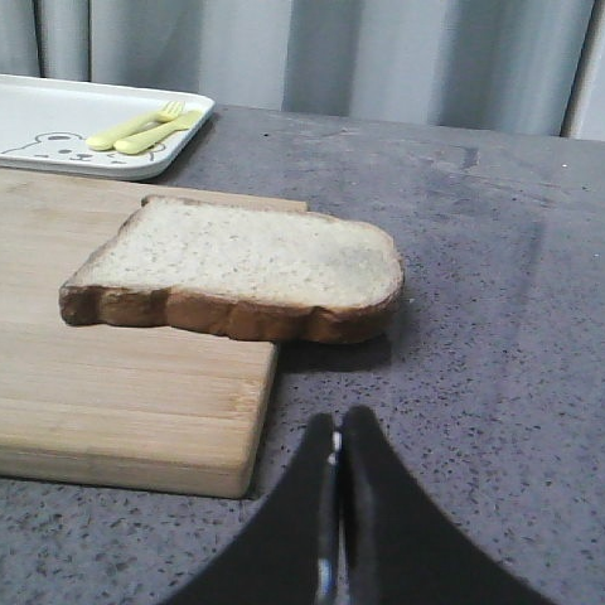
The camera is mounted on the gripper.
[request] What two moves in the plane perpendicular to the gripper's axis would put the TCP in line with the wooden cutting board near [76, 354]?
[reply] Shift 10.2 centimeters left and 3.6 centimeters down.
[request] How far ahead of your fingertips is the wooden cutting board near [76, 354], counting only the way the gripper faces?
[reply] 11.4 centimeters ahead.
